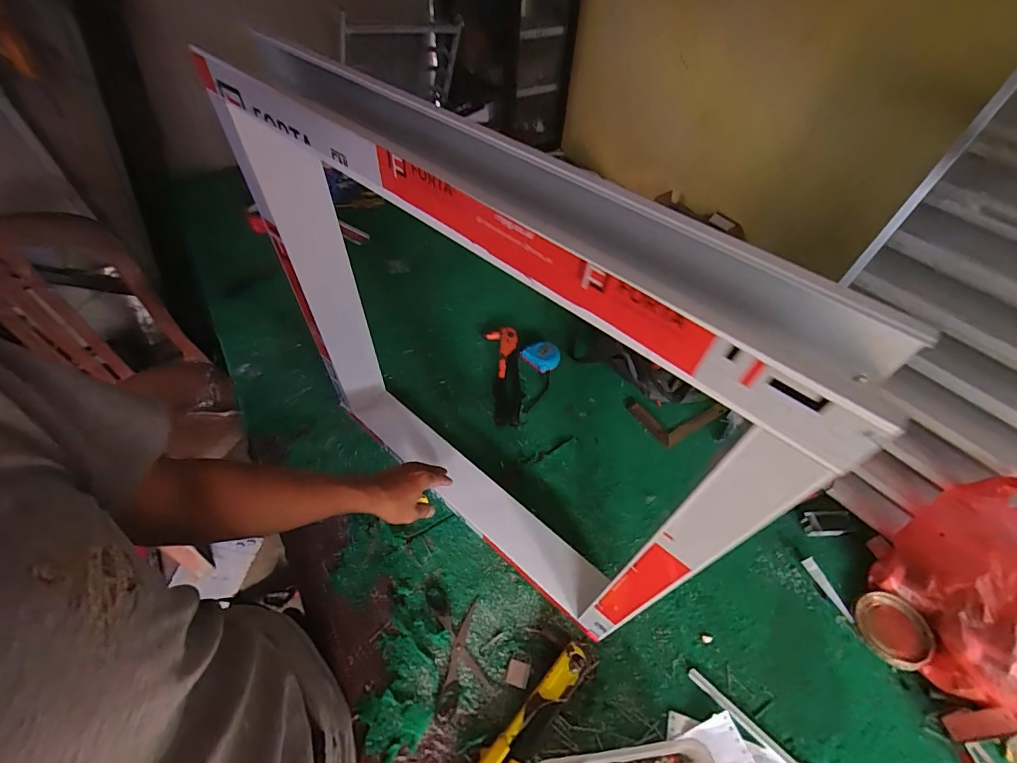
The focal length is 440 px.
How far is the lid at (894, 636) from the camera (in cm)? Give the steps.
Edges: (861, 596), (927, 662)
Actual size parallel to the image plane ~ 13.9 cm
Size in the image = sqrt((927 - 861)**2 + (662 - 596)**2) = 93 px
Depth = focal length * actual size / size in the image = 440 * 13.9 / 93 = 65.8 cm
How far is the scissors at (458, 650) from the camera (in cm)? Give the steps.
Edges: (434, 581), (446, 719)
Actual size parallel to the image plane ~ 19.4 cm
Size in the image = sqrt((446 - 434)**2 + (719 - 581)**2) = 139 px
Depth = focal length * actual size / size in the image = 440 * 19.4 / 139 = 61.4 cm
